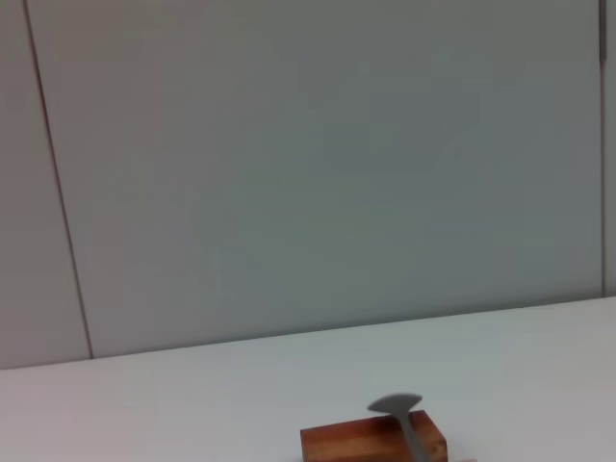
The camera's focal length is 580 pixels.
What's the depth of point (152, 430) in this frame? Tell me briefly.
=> The z-distance from the camera to point (152, 430) is 33.0 cm.
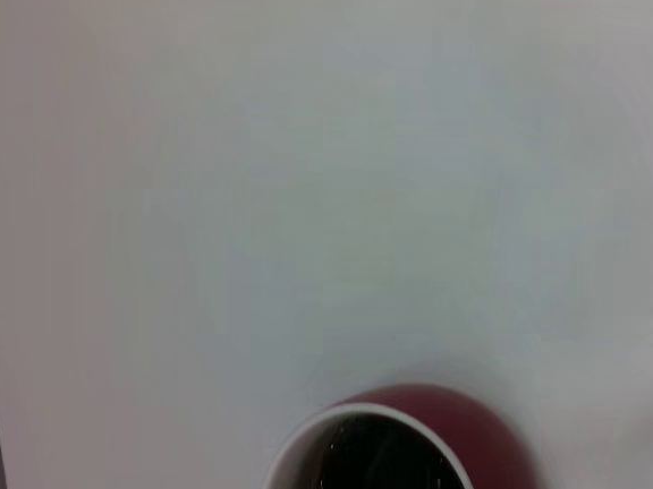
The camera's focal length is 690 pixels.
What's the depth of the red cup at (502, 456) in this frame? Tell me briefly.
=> The z-distance from the camera to the red cup at (502, 456) is 29.1 cm.
